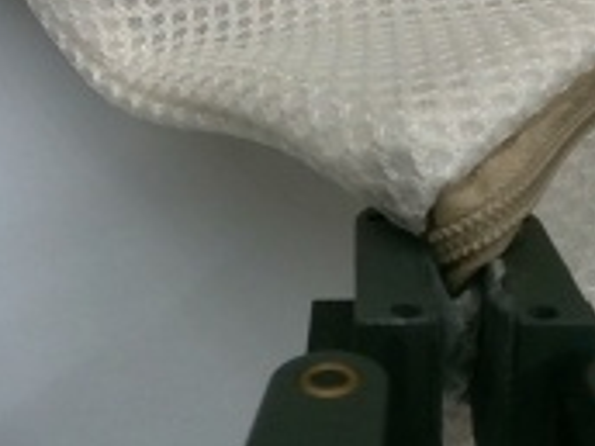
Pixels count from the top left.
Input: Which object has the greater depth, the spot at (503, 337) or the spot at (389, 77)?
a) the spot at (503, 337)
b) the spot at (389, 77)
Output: b
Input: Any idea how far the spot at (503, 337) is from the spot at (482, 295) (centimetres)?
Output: 1.1 cm
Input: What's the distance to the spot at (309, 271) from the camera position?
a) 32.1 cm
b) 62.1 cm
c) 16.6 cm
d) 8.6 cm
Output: c
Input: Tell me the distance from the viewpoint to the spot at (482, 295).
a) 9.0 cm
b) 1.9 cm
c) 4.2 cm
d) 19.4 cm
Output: a
